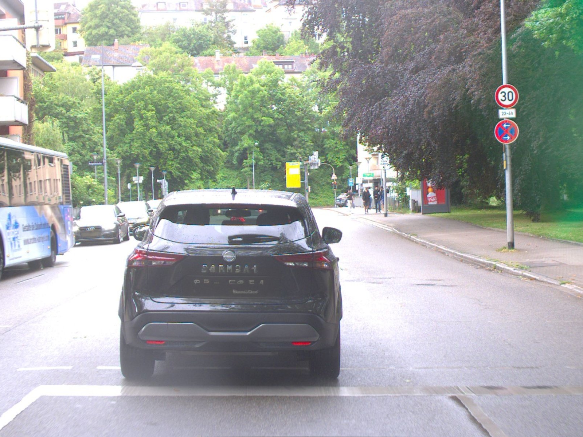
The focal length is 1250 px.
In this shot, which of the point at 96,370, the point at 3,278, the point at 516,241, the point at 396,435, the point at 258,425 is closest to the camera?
the point at 396,435

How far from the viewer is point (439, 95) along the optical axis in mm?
45462

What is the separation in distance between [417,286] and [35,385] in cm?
1182

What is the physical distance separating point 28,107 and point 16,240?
33.8 meters

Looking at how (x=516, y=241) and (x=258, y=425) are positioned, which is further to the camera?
(x=516, y=241)

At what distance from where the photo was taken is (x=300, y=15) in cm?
5610

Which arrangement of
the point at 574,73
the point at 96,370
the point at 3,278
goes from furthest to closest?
the point at 574,73 > the point at 3,278 > the point at 96,370

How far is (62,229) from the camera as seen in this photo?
101ft

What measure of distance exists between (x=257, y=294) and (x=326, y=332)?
0.61 metres

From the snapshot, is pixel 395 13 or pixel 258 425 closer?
pixel 258 425

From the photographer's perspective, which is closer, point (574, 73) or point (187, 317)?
point (187, 317)

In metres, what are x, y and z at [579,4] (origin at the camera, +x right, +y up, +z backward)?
(5.51, 4.07, -23.82)

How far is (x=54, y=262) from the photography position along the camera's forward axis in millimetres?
31345

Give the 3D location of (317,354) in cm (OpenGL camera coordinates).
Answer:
(20, -103, -951)

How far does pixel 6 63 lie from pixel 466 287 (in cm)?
4285

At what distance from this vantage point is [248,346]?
30.9 ft

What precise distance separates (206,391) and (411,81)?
4137 cm

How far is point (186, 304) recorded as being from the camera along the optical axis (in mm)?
9478

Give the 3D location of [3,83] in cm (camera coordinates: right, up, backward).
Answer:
(-1316, 616, -5720)

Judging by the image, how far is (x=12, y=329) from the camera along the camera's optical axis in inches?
594

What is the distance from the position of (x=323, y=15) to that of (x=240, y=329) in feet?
161

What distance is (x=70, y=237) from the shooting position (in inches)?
1251

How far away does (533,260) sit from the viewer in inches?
1048
